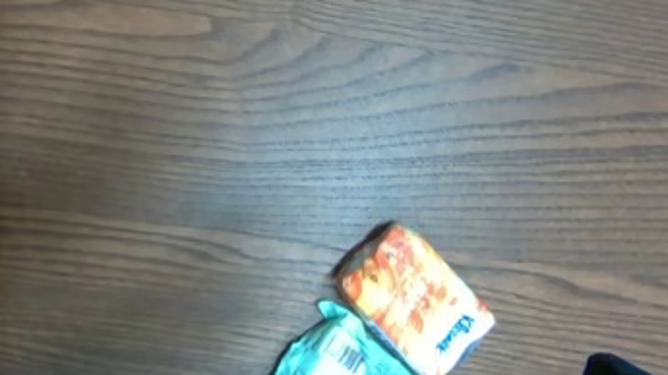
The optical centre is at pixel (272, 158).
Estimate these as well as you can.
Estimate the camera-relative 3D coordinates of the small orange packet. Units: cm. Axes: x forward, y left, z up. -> 33.8, -7.6, -7.6
